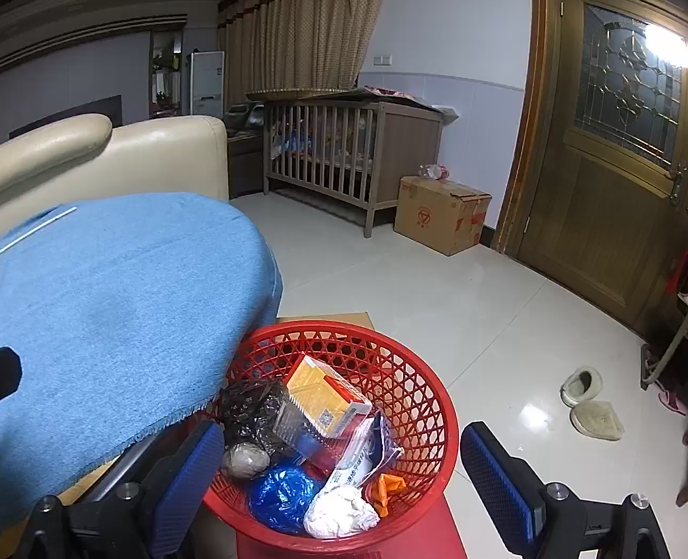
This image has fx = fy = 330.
Question: The trash @ (312, 434) is how far from the camera? Measure in inches.
Answer: It's about 11.2 inches away.

Question: What's the distance to the point at (314, 154) from the camera position? Measure in inches.
Answer: The camera is 85.0 inches from the point at (314, 154).

Question: i need the depth for the red basket @ (418, 381)
Measure in inches.
Answer: 12.4 inches or so.

